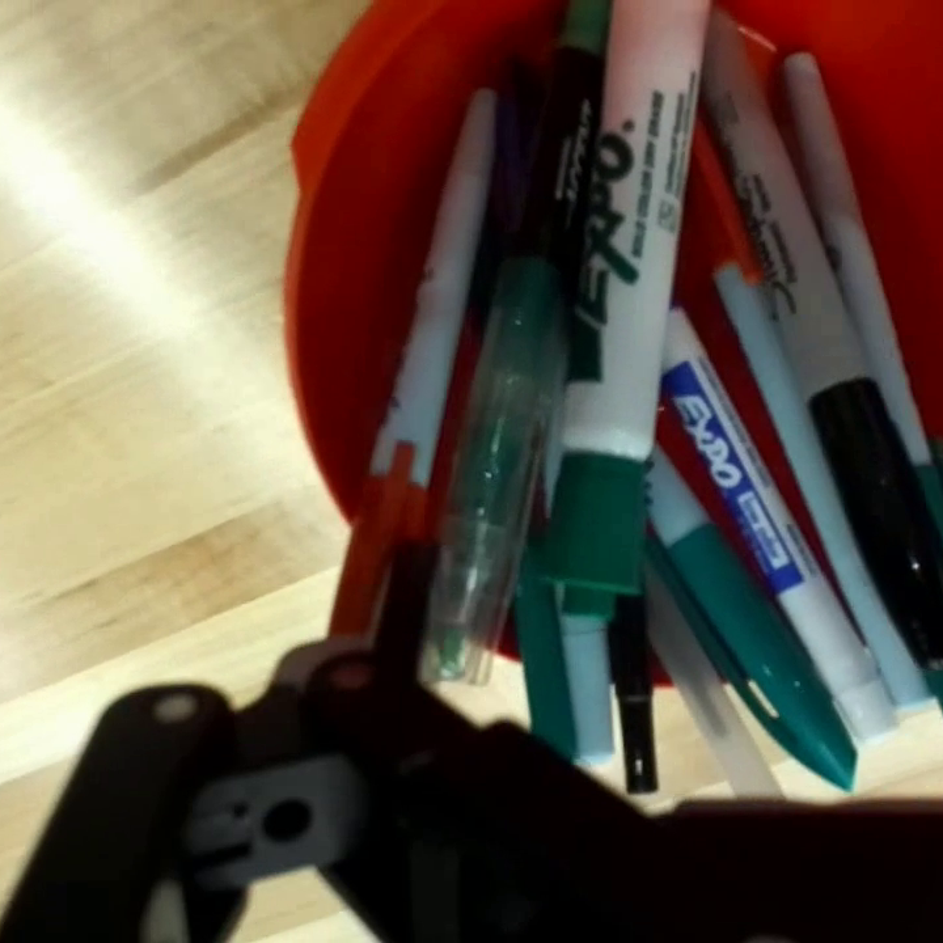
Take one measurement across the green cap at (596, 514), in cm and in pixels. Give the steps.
Real size ≈ 2.2 cm
Edge pixels: (590, 589), (601, 453)
Apparent size = sqrt((601 - 590)^2 + (589 - 453)^2) = 136 px
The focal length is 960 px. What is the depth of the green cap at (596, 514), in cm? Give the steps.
Distance = focal length * real size / apparent size = 960 * 2.2 / 136 = 15.5 cm
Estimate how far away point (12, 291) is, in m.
0.22
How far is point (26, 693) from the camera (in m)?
0.28
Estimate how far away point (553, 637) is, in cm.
16.5
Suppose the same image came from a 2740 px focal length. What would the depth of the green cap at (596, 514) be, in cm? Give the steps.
Distance = focal length * real size / apparent size = 2740 * 2.2 / 136 = 44.3 cm
